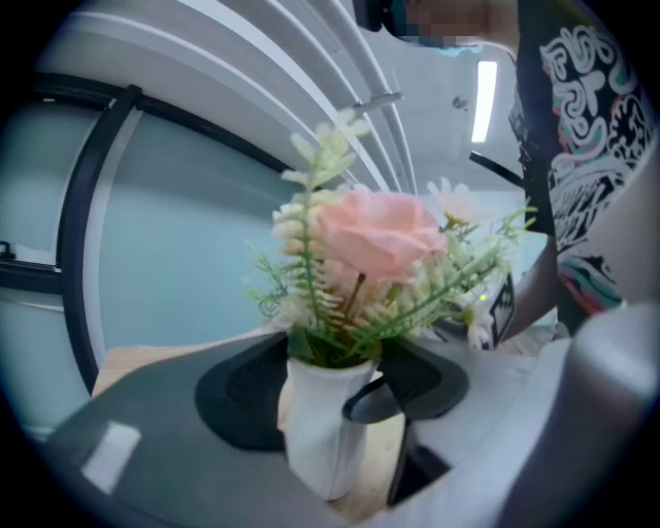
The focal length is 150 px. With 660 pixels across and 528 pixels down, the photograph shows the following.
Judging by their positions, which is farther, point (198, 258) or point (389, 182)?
point (389, 182)

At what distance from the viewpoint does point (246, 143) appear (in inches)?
31.78

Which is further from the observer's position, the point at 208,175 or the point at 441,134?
the point at 441,134

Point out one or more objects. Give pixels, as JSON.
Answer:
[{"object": "white ribbed vase", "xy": [325, 438]}]

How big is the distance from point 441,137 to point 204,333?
3.61 m

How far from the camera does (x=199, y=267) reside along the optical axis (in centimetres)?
68.6

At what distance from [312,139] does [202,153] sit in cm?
71.4

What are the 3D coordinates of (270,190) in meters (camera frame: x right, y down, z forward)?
(-0.462, -0.514, 1.075)

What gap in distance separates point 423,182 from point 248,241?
11.329 ft

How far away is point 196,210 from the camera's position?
0.66 meters

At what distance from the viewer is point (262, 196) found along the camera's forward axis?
40.07 inches

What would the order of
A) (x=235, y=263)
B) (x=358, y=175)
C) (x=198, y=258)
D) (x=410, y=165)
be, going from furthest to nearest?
(x=358, y=175)
(x=410, y=165)
(x=235, y=263)
(x=198, y=258)

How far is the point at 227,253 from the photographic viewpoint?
0.82 metres

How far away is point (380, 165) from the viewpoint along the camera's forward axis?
4.455 feet

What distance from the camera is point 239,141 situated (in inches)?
30.21

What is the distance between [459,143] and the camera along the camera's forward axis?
181.4cm

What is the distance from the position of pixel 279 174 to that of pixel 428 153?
2732 millimetres

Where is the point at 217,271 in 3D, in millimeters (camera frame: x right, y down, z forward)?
(-654, 77, 768)
